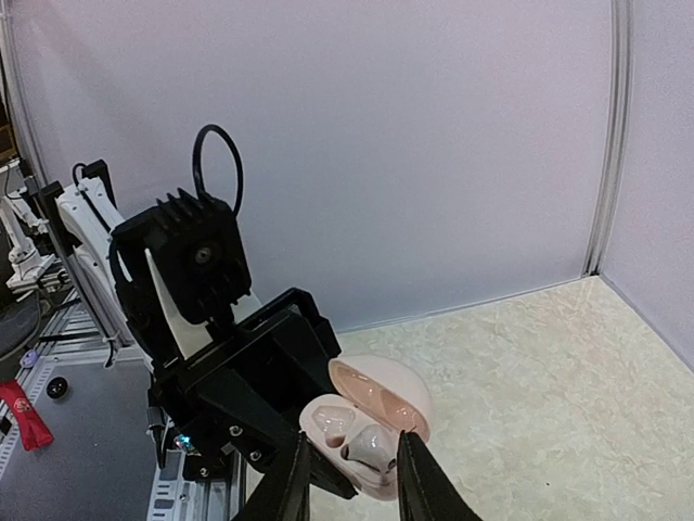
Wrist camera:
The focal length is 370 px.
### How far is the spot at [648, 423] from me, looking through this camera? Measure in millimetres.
361

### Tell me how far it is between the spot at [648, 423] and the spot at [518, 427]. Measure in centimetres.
20.3

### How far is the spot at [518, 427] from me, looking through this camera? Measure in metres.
0.418

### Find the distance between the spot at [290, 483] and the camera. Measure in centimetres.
6.8

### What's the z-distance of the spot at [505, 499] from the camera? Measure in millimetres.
337

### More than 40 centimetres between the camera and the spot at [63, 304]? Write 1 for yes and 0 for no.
1

